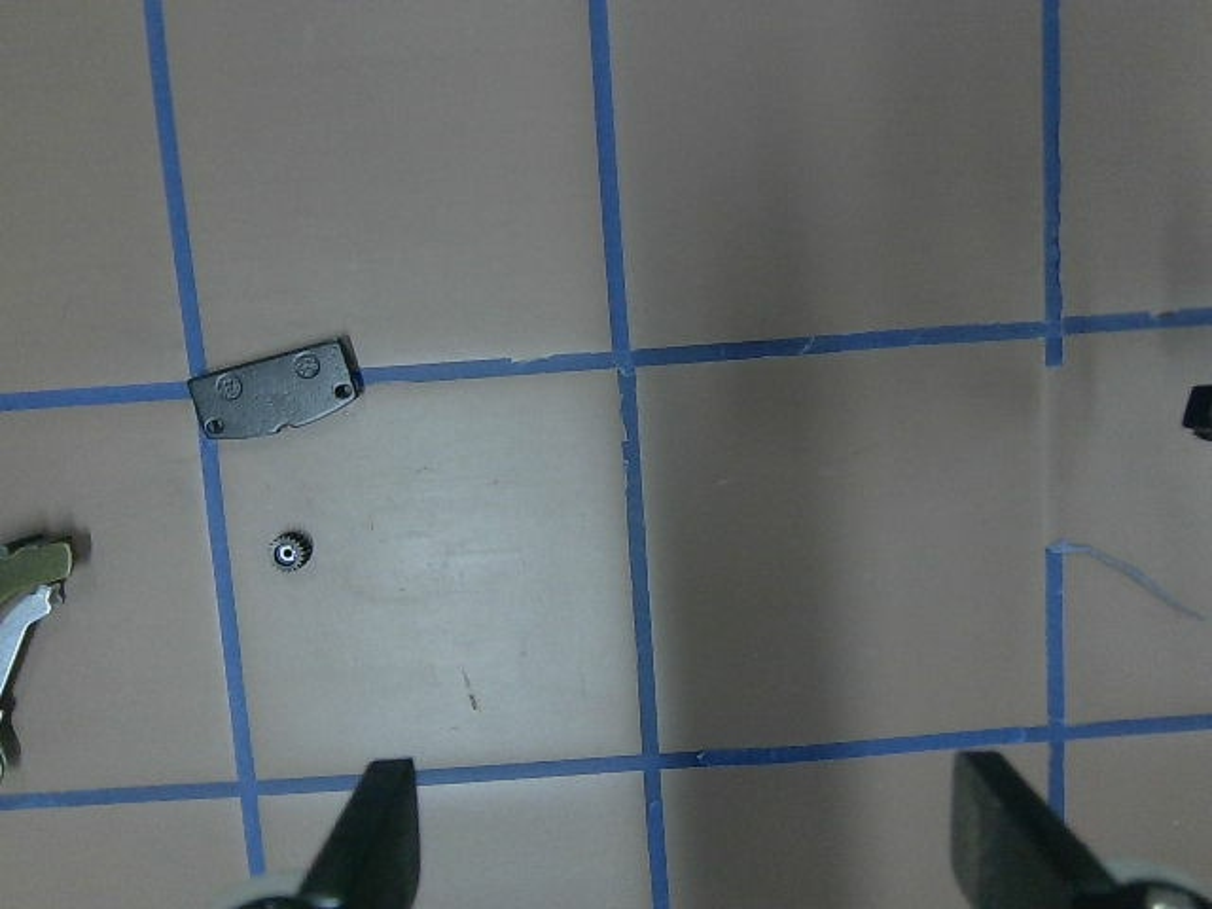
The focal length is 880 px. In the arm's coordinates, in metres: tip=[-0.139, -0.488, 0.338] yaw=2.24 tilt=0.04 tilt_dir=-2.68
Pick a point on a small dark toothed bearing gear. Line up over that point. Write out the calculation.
Small dark toothed bearing gear: at (292, 548)
Spot straight below the gripper: (632, 515)
Gap right in the image ≈ -0.193 m
Gap up in the image ≈ -0.014 m
Image right, in the arm's axes = (cos(yaw), sin(yaw)) = (cos(2.24), sin(2.24)) = (-0.620, 0.784)
Image up, in the arm's axes = (-sin(yaw), cos(yaw)) = (-0.784, -0.620)
Move = gap right · image right + gap up · image up = -0.193 · (-0.620, 0.784) + (-0.014) · (-0.784, -0.620) = (0.131, -0.143) m
Goal = tip + move = (-0.139, -0.488) + (0.131, -0.143) = (-0.008, -0.631) m
Distance to move = √(0.131² + (-0.143)²) = 0.194 m
Lined up before moving (within 0.02 m)? 0.194 ≥ 0.02, so no
